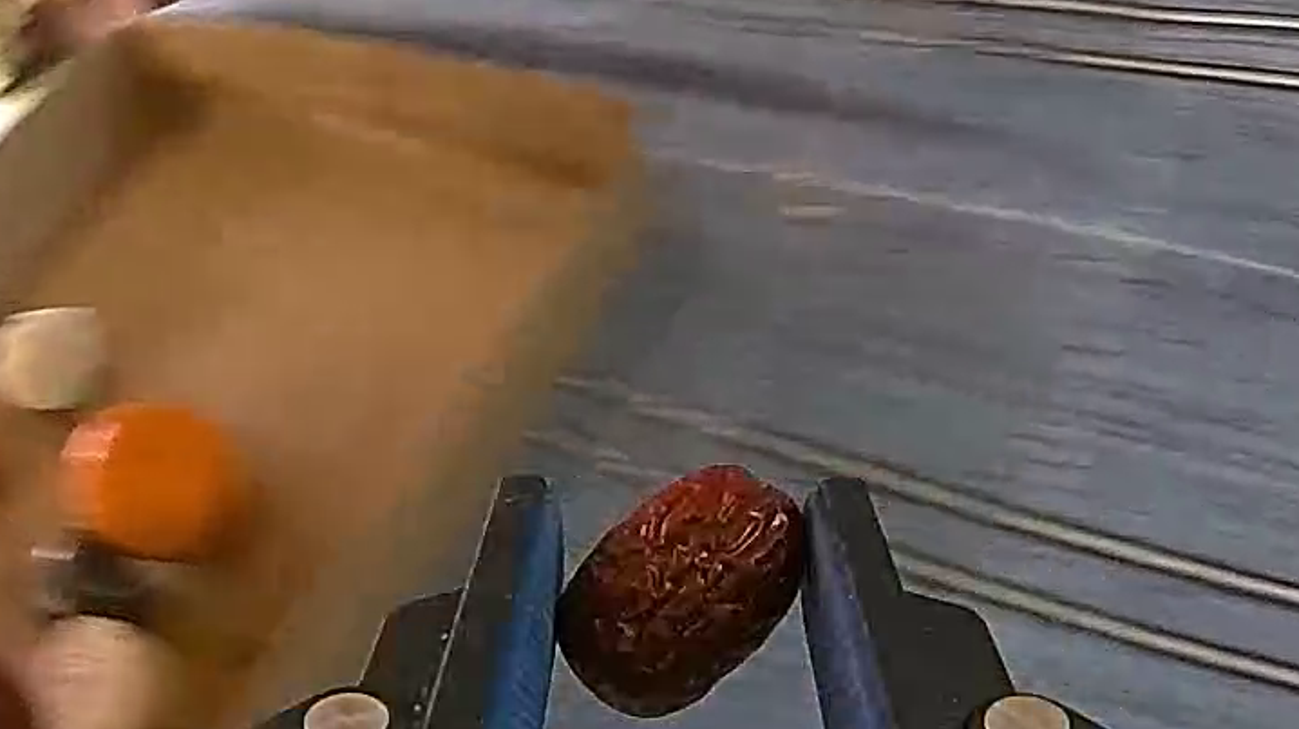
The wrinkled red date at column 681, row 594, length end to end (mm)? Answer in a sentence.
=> Measured along its longest side, the wrinkled red date at column 681, row 594 is about 30 mm.
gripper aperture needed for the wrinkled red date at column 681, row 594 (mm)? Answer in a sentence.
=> Width-wise, the wrinkled red date at column 681, row 594 comes in at 20 mm.
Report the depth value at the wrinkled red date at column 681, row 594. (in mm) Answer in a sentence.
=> The wrinkled red date at column 681, row 594 sits 113 mm from the camera.
